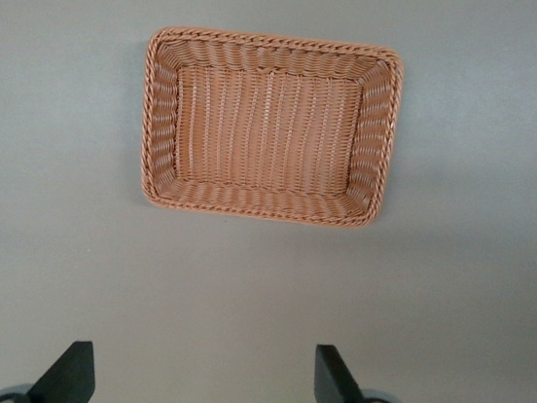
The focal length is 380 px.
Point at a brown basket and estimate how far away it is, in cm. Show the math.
Pixel: (275, 41)
Edges: (143, 114), (393, 140)
Size in pixels = sqrt((393 - 143)^2 + (140 - 114)^2) = 251 px
True size: about 34.4 cm
Distance from the camera = focal length * true size / size in pixels = 380 * 34.4 / 251 = 52.1 cm
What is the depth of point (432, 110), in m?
0.560
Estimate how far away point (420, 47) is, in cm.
54.1
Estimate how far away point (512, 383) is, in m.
0.653
